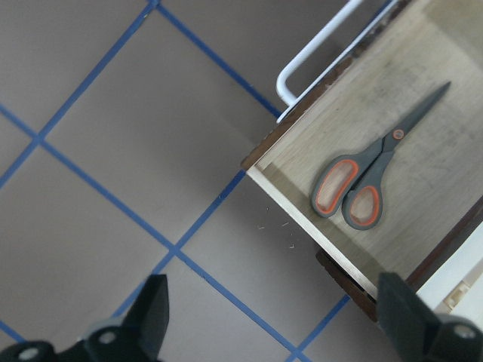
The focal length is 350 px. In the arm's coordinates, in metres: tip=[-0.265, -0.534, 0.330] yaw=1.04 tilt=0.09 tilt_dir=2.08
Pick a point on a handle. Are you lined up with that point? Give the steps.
Handle: pixel (346, 169)
Going straight down, the gripper lands at: (241, 217)
Gap right in the image ≈ 0.104 m
Gap up in the image ≈ 0.066 m
Image right, in the arm's axes = (cos(yaw), sin(yaw)) = (cos(1.04), sin(1.04)) = (0.506, 0.862)
Image up, in the arm's axes = (-sin(yaw), cos(yaw)) = (-0.862, 0.506)
Move = gap right × image right + gap up × image up = 0.104 × (0.506, 0.862) + 0.066 × (-0.862, 0.506) = (-0.004, 0.123) m
Target = tip + move = (-0.265, -0.534) + (-0.004, 0.123) = (-0.269, -0.411) m
Distance to move = √((-0.004)² + 0.123²) = 0.123 m
Lined up (within 0.02 m)? 0.123 ≥ 0.02, so no
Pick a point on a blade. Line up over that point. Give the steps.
Blade: pixel (410, 121)
Going straight down, the gripper lands at: (241, 217)
Gap right in the image ≈ 0.172 m
Gap up in the image ≈ 0.115 m
Image right, in the arm's axes = (cos(yaw), sin(yaw)) = (cos(1.04), sin(1.04)) = (0.506, 0.862)
Image up, in the arm's axes = (-sin(yaw), cos(yaw)) = (-0.862, 0.506)
Move = gap right × image right + gap up × image up = 0.172 × (0.506, 0.862) + 0.115 × (-0.862, 0.506) = (-0.012, 0.206) m
Target = tip + move = (-0.265, -0.534) + (-0.012, 0.206) = (-0.277, -0.328) m
Distance to move = √((-0.012)² + 0.206²) = 0.206 m
Lined up before the move (within 0.02 m)? 0.206 ≥ 0.02, so no
